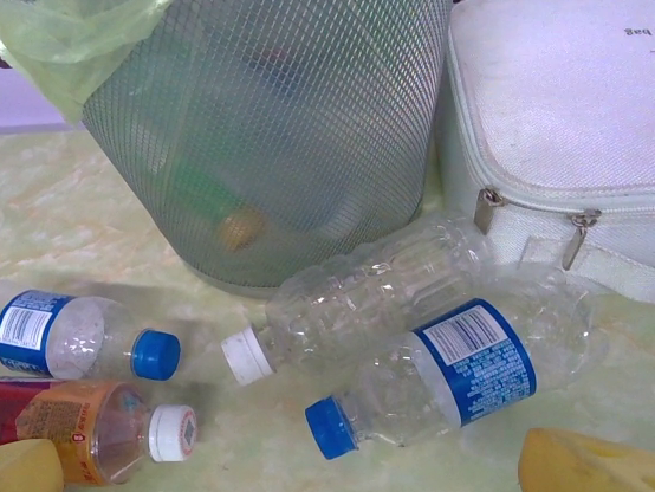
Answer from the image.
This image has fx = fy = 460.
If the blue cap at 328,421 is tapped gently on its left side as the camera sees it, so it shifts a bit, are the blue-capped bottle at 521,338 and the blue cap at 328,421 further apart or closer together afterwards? closer together
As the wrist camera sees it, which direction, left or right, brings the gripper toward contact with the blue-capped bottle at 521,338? right
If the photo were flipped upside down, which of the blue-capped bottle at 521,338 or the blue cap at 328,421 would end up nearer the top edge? the blue cap
